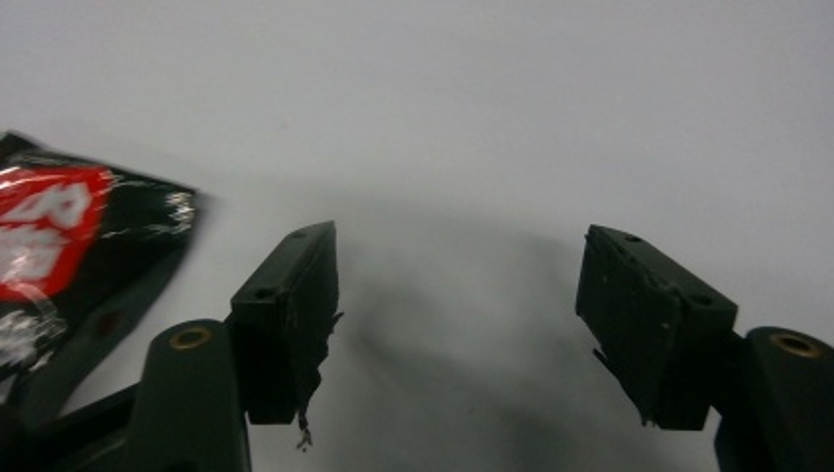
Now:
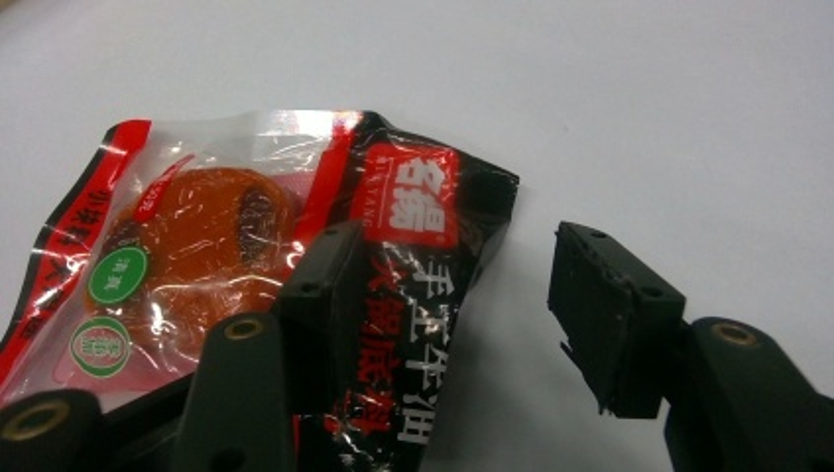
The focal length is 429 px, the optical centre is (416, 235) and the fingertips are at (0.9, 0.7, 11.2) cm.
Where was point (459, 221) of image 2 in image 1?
[88, 258]
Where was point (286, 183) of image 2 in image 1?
out of view
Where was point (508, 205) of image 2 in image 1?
[182, 228]
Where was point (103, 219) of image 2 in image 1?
out of view
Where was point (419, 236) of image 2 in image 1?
[8, 286]
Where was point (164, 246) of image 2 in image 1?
out of view
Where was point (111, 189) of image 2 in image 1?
out of view
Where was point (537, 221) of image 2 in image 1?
[226, 239]
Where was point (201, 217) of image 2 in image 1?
out of view
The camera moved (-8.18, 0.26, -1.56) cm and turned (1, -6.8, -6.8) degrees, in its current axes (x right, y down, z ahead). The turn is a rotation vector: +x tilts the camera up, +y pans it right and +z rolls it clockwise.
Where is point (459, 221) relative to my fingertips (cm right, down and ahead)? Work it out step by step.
Same point in image 1: (88, 258)
Lens distortion: small
Corrected for the turn = (88, 258) rotated by (-1, 6.8, 6.8) degrees = (161, 230)
Shift in x = 161 - 459 = -298 px
Pixels from centre = 161 - 416 = -255 px
Depth = (focal length * move right - pixels from centre * move ahead) / shift = (429 * (-8.18) - (-255) * (-1.56)) / (-298) = (-3509.22 - 397.8) / (-298) = -3907.02 / (-298) = 13.1 cm
Right of the camera = (x - centre x) * depth / focal length = (459 - 416) * 13.1 / 429 = 1.3 cm
Down from the camera = (y - centre y) * depth / focal length = (221 - 235) * 13.1 / 429 = -0.4 cm
Offset = (right, down, depth) - fingertips = (1.3, -0.4, 13.1) - (0.9, 0.7, 11.2) = (0.4, -1.1, 1.9) cm
Between the fingers? no
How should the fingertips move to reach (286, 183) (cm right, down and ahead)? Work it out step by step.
Same point in image 1: out of view, so can't triangulate
Depth by eye ≈ 13.3 cm
Right of the camera = (x - centre x) * depth / focal length = (286 - 416) * 13.3 / 429 = -4.0 cm
Down from the camera = (y - centre y) * depth / focal length = (183 - 235) * 13.3 / 429 = -1.6 cm
Offset = (right, down, depth) - fingertips = (-4.0, -1.6, 13.3) - (0.9, 0.7, 11.2) = (-4.9, -2.3, 2.1) cm
Between the fingers? no
